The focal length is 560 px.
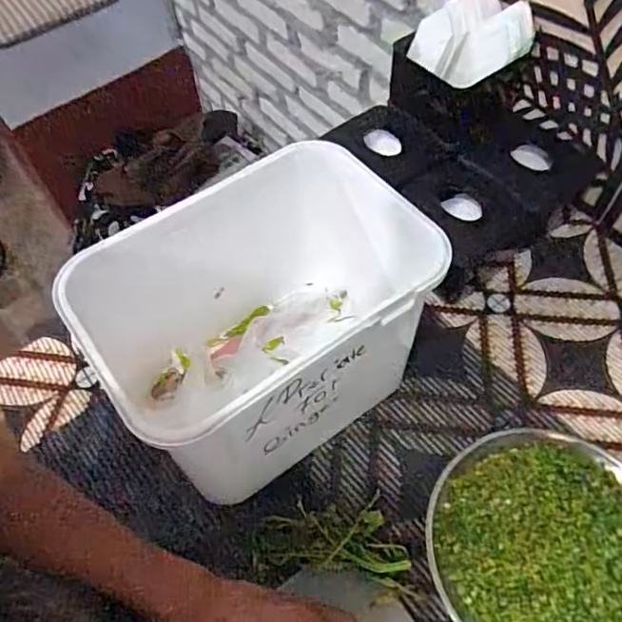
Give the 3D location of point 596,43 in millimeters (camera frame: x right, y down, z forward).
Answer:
(303, -284, 595)

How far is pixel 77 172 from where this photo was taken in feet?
5.652

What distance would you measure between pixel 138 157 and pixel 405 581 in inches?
56.09

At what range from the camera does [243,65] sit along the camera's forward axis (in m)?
1.392

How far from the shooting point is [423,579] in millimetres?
485

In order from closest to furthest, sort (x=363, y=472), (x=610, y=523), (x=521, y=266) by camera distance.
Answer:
(x=610, y=523)
(x=363, y=472)
(x=521, y=266)

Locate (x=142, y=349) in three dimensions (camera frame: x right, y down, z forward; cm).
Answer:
(-16.1, 3.7, 53.7)

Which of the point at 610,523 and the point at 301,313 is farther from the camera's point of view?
the point at 301,313

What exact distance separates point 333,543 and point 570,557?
0.193m

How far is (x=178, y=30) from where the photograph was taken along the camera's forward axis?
1.510 metres

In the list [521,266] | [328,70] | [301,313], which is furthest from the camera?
[328,70]

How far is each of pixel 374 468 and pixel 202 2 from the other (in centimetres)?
127.2

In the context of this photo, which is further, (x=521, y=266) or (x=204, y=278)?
(x=521, y=266)

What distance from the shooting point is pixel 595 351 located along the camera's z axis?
2.005ft

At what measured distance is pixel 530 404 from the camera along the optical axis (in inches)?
22.85

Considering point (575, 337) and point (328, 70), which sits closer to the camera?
point (575, 337)

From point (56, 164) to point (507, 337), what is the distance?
158.1 centimetres

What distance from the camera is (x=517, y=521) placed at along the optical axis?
48.1 cm

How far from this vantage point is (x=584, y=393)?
58.2 cm

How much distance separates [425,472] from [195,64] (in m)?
1.384

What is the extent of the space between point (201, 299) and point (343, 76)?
0.679 meters

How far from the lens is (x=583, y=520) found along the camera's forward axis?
1.522ft

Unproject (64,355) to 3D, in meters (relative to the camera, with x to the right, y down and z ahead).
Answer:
(-0.274, 0.049, 0.623)
